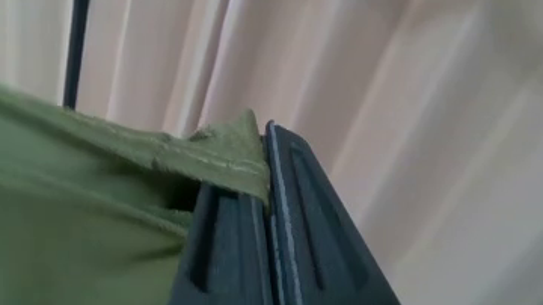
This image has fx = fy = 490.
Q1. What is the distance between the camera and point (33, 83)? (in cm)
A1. About 119.3 cm.

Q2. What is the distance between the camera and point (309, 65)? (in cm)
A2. About 85.2 cm.

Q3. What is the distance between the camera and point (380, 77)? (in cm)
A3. About 83.2 cm.

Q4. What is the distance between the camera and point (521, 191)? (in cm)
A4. About 80.0 cm.

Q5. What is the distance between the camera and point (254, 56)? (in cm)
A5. About 89.2 cm.

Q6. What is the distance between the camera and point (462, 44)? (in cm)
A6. About 74.6 cm.

